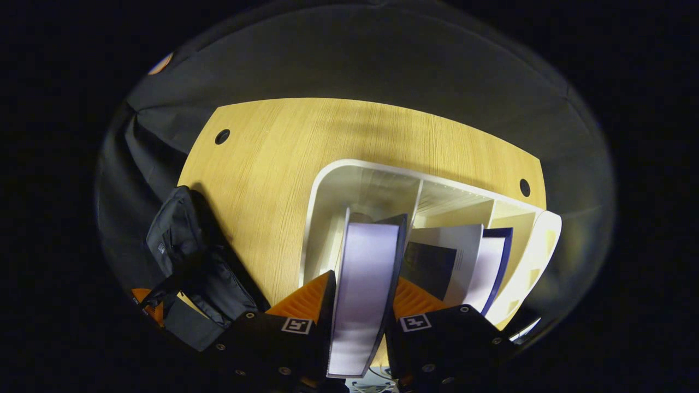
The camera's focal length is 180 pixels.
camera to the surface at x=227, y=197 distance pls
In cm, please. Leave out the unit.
33.8
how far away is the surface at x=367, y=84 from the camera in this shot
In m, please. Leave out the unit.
0.278
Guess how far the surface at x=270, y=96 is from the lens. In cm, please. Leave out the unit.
35.5
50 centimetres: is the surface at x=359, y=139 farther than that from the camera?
No
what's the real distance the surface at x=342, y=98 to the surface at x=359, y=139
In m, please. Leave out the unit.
0.141
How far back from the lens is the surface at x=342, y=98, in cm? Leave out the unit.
35.1
